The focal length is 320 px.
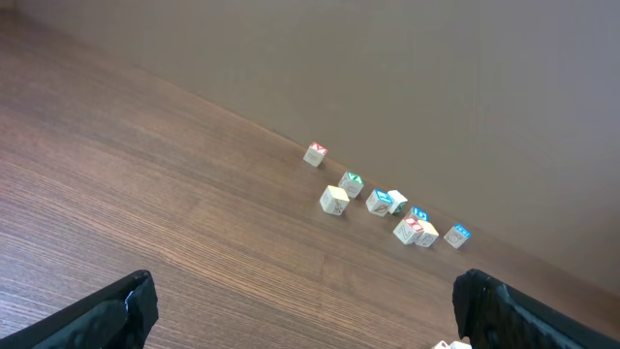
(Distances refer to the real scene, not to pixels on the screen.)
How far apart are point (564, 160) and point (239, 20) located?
664 millimetres

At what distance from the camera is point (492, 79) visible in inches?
21.67

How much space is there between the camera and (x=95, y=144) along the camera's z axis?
35.9 cm

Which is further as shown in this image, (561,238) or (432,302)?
(561,238)

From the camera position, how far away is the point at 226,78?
58.3 centimetres

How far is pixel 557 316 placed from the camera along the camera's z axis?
0.211ft

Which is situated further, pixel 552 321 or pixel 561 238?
pixel 561 238

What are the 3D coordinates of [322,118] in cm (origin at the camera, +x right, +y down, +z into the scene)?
(2.1, -10.9, 60.6)

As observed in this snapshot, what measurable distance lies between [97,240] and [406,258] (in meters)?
0.39

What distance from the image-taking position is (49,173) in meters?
0.30

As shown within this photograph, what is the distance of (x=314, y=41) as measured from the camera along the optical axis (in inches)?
21.42

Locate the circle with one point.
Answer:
[448, 343]

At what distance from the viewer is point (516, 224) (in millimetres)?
681

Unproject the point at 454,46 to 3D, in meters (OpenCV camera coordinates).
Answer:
(0.244, -0.220, 0.531)

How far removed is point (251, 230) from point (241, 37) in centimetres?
36.1

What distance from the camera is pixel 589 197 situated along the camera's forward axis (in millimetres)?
638

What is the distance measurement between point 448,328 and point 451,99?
38.8cm

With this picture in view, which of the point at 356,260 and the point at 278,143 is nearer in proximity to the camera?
the point at 356,260
